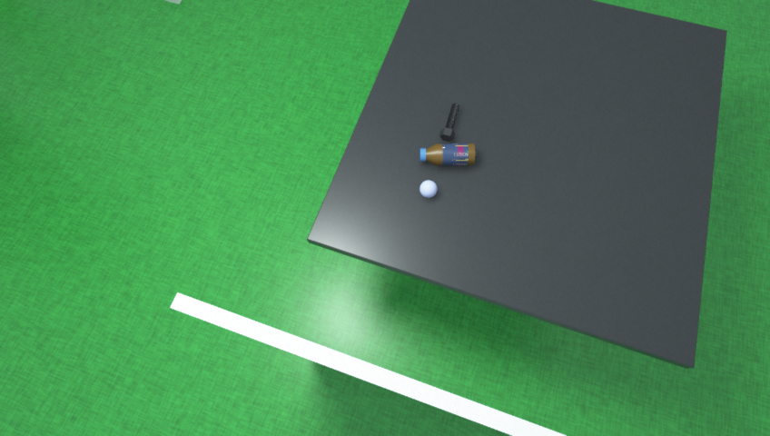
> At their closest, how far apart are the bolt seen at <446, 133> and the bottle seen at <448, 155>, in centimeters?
2.2 cm
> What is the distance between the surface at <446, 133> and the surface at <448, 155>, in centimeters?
6.9 cm
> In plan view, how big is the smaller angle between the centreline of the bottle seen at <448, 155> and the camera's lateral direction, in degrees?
0°
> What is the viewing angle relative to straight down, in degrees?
21°
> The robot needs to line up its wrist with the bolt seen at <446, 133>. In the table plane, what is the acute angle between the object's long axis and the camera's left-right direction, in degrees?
73°
